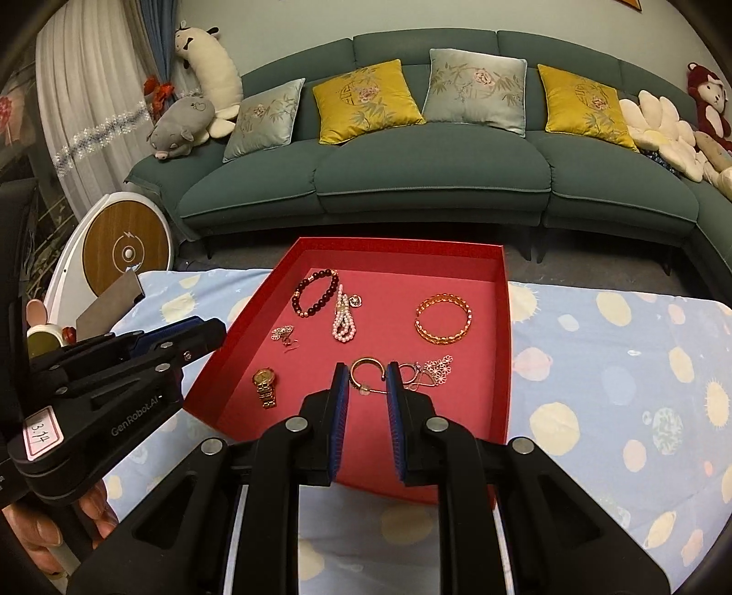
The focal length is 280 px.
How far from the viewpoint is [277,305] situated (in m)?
0.307

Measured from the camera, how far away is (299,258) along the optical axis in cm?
34.0

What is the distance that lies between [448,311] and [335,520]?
214 millimetres

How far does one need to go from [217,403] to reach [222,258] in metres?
1.207

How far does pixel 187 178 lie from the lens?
102.5 centimetres

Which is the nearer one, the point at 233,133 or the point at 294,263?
the point at 294,263

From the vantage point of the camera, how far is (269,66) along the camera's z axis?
43.44 inches

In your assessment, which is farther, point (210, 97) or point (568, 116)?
point (210, 97)

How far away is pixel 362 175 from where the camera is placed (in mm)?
752

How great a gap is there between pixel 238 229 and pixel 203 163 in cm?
46.8

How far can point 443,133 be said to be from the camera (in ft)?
2.596

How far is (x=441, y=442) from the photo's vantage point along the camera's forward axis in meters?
0.070

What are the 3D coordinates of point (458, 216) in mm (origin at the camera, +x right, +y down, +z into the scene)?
(268, -234, 767)

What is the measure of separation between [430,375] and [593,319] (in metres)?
0.188

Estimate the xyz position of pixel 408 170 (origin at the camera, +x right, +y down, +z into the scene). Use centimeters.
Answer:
(11.5, -34.6, 70.8)

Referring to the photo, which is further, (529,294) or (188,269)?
(188,269)

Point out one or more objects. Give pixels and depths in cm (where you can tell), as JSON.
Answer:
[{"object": "gold watch", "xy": [266, 387], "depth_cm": 22.8}, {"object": "red tray", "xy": [501, 330]}]

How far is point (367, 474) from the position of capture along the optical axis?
17.6 centimetres
